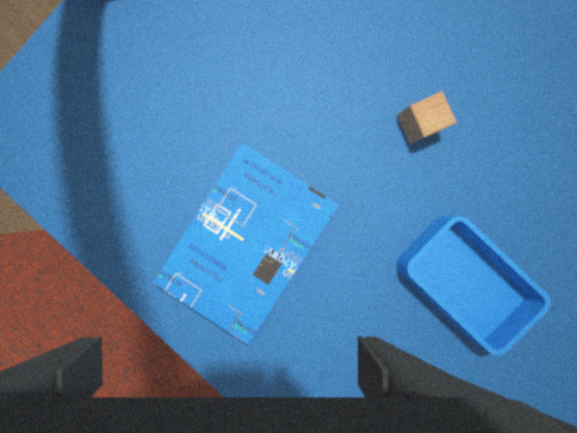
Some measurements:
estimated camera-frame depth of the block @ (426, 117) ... 37.1 centimetres
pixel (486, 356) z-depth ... 42.3 centimetres
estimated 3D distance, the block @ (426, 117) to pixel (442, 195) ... 9.9 centimetres
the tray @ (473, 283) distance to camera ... 41.6 centimetres
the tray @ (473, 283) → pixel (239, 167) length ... 31.0 centimetres
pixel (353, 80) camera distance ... 40.3 centimetres
